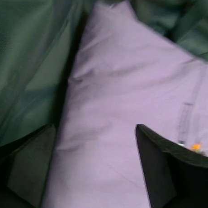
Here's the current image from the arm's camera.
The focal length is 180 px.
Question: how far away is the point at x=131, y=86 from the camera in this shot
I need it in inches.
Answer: Approximately 9.3 inches

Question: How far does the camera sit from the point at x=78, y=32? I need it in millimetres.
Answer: Approximately 230 millimetres

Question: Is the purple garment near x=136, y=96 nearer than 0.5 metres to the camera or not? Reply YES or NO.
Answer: YES

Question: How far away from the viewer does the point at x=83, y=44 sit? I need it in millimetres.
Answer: Approximately 224 millimetres

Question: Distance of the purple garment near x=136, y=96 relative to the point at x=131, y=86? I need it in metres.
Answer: Approximately 0.016 metres

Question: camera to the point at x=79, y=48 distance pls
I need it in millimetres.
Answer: Approximately 226 millimetres

